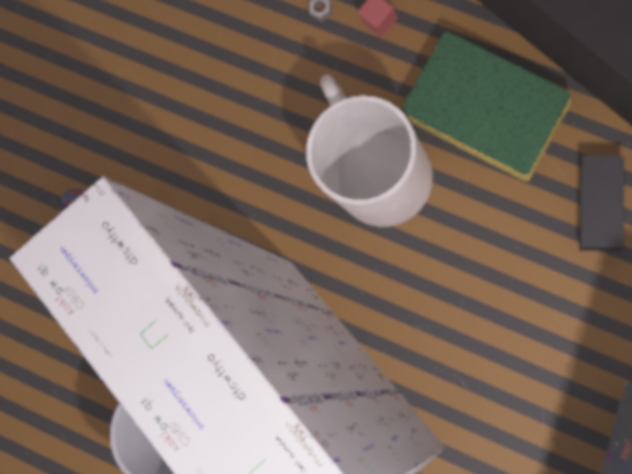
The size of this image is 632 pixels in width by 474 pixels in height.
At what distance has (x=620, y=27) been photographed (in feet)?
1.978

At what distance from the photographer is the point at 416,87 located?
2.284ft

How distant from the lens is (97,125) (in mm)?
788

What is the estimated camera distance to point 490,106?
2.228ft

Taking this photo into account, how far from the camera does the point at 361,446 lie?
45.2cm

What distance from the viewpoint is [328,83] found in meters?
0.660

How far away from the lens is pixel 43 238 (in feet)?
1.431

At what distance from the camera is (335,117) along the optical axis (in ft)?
2.148

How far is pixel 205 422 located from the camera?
0.403m
